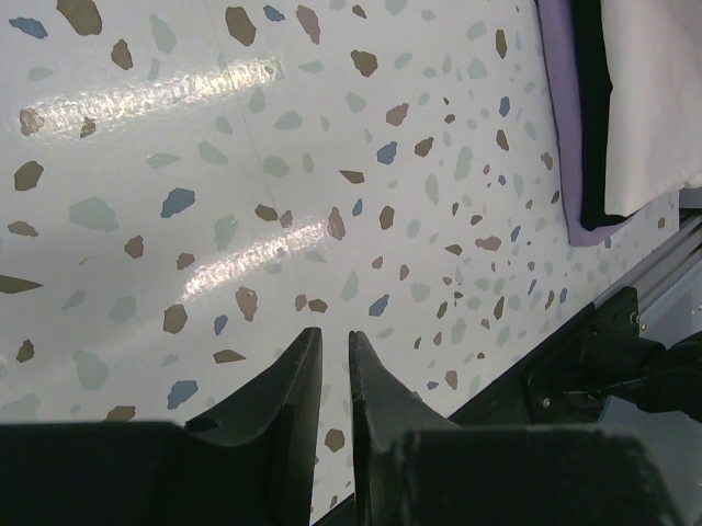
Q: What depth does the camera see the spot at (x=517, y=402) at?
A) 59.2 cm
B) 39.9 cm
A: B)
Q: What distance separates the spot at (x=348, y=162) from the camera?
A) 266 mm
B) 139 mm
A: A)
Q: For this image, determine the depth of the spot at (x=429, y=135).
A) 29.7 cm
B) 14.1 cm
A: A)
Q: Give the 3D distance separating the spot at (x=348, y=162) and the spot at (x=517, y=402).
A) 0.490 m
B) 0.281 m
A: B)
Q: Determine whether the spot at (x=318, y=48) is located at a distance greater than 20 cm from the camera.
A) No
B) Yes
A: B)
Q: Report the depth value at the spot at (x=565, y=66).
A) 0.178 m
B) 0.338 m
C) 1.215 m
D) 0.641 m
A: B)
